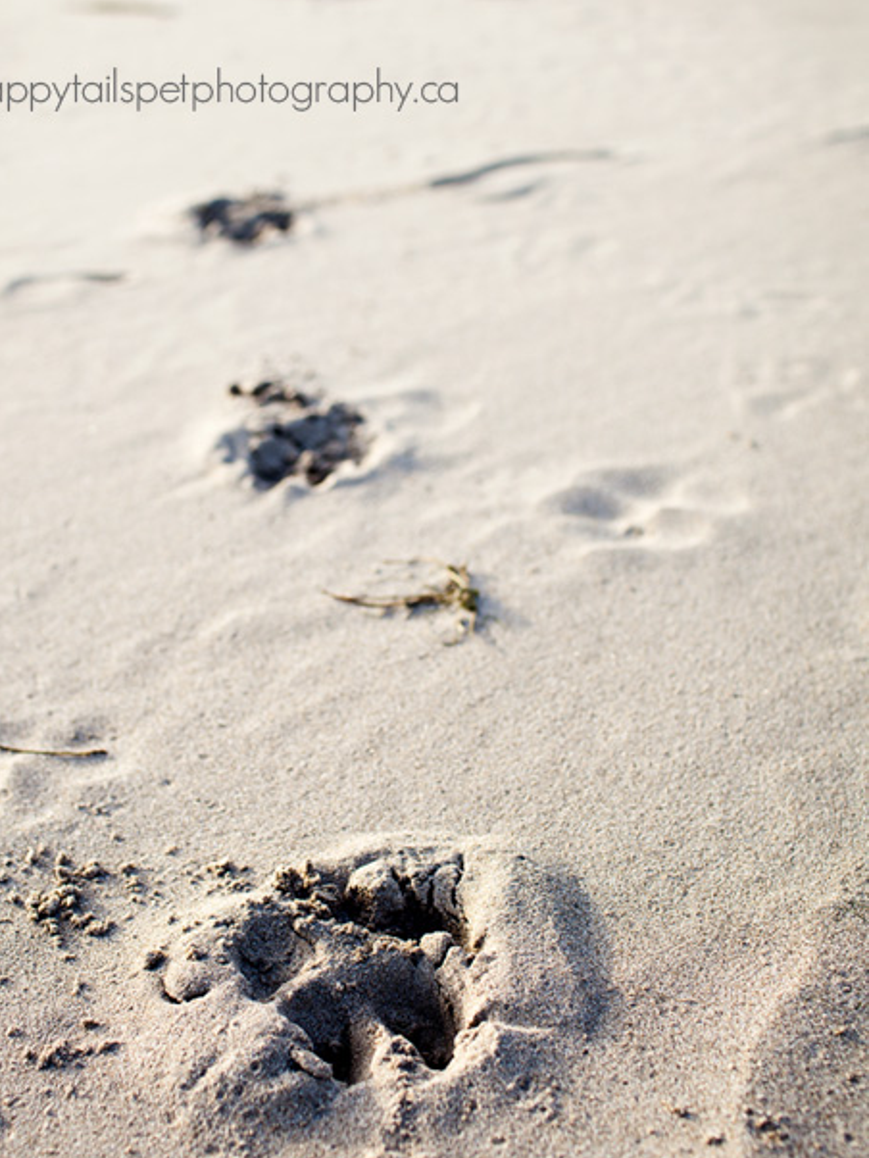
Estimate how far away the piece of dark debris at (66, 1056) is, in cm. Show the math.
Edges: (35, 1067), (117, 1040)
True size ~ 3.9 cm
Size in the image = sqrt((117 - 35)**2 + (1067 - 1040)**2) = 86 px
Focal length ~ 2310 px
Distance from the camera = focal length * true size / size in the image = 2310 * 3.9 / 86 = 104.8 cm
